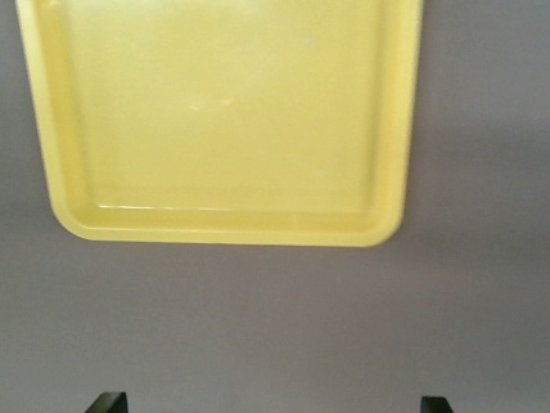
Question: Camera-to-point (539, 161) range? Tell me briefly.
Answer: About 18.3 in.

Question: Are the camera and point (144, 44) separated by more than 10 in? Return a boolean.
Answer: true

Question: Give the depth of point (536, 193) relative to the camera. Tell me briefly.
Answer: Maybe 18.7 in.

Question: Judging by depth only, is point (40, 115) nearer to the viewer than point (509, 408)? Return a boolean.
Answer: true

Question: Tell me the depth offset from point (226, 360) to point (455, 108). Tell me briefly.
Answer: Close to -4.3 in.

